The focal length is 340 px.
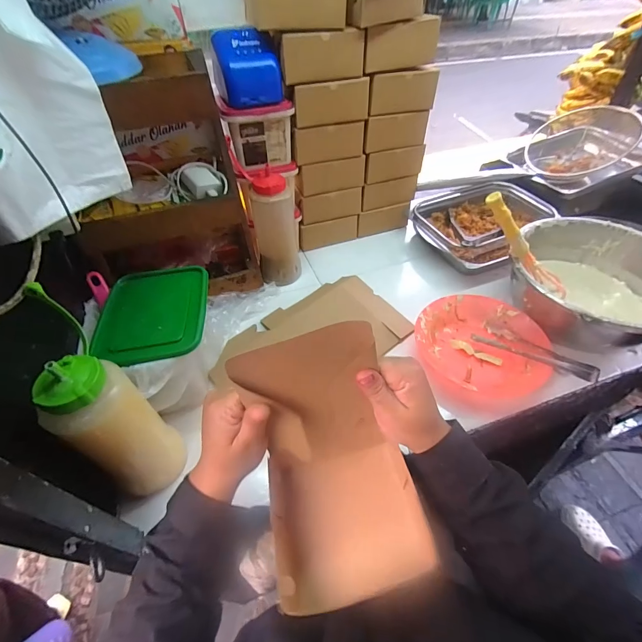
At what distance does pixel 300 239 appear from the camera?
2.646 ft

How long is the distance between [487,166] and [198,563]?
112.0 centimetres

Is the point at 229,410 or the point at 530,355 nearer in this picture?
the point at 229,410

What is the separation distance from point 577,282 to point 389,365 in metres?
0.63

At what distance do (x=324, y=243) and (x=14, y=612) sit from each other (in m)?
1.27

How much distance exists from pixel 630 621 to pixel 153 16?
2.762 ft

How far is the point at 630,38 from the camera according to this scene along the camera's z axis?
1015mm

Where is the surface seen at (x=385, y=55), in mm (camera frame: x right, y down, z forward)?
(115, -470, 593)

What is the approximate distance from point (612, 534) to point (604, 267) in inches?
46.13

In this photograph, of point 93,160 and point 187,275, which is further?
point 187,275

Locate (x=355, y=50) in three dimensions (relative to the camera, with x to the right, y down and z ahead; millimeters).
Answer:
(59, -459, 571)

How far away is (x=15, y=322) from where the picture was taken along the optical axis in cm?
33.4

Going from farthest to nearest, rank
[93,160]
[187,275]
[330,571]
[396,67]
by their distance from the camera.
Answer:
1. [396,67]
2. [187,275]
3. [93,160]
4. [330,571]

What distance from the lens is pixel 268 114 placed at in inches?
23.49

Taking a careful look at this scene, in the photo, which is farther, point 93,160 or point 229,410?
point 93,160

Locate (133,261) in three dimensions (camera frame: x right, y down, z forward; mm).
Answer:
(-359, -114, 641)

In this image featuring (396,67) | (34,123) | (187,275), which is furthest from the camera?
(396,67)

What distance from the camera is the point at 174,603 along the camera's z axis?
266 millimetres

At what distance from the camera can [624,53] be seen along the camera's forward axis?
1.05 m

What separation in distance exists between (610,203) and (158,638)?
150.7 cm

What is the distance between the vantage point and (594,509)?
1.30 meters

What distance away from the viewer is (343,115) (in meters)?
0.64

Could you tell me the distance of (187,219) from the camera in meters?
0.56
